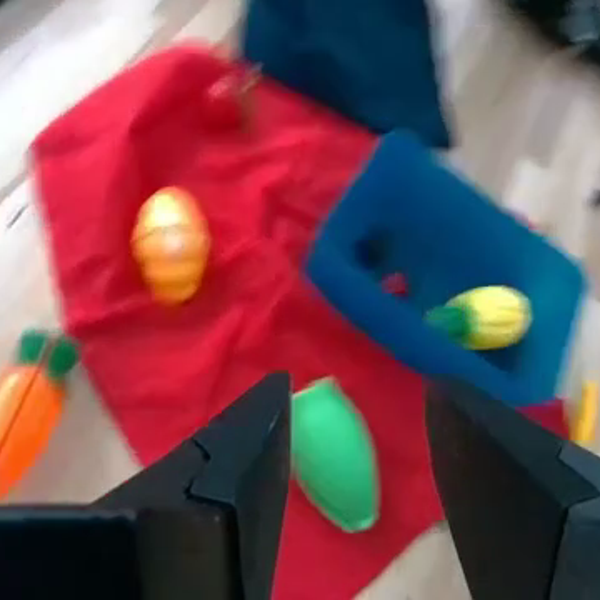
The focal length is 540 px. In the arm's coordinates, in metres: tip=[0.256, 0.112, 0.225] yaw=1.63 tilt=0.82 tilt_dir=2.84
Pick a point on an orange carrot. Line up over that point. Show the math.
Orange carrot: pixel (7, 424)
Where the gripper would land: (192, 489)
Gap right in the picture ≈ -0.099 m
Gap up in the picture ≈ 0.025 m
Picture right, in the arm's axes = (cos(yaw), sin(yaw)) = (cos(1.63), sin(1.63)) = (-0.059, 0.998)
Picture up, in the arm's axes = (-sin(yaw), cos(yaw)) = (-0.998, -0.059)
Move = gap right × picture right + gap up × picture up = -0.099 × (-0.059, 0.998) + 0.025 × (-0.998, -0.059) = (-0.019, -0.100) m
Goal = tip + move = (0.256, 0.112) + (-0.019, -0.100) = (0.237, 0.012) m
Length of the move = √((-0.019)² + (-0.100)²) = 0.102 m
Lined up to begin with (within 0.02 m)? 0.102 ≥ 0.02, so no
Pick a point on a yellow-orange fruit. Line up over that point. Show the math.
Yellow-orange fruit: pixel (169, 242)
Where the gripper would land: (192, 489)
Gap right in the picture ≈ -0.032 m
Gap up in the picture ≈ 0.138 m
Picture right, in the arm's axes = (cos(yaw), sin(yaw)) = (cos(1.63), sin(1.63)) = (-0.059, 0.998)
Picture up, in the arm's axes = (-sin(yaw), cos(yaw)) = (-0.998, -0.059)
Move = gap right × picture right + gap up × picture up = -0.032 × (-0.059, 0.998) + 0.138 × (-0.998, -0.059) = (-0.136, -0.040) m
Goal = tip + move = (0.256, 0.112) + (-0.136, -0.040) = (0.120, 0.072) m
Length of the move = √((-0.136)² + (-0.040)²) = 0.142 m
Lined up to begin with (within 0.02 m)? 0.142 ≥ 0.02, so no
